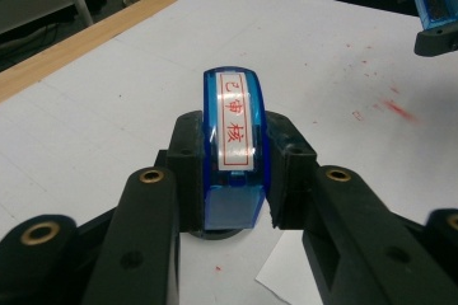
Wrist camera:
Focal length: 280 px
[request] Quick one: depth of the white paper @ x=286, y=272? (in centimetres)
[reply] 19.2 cm
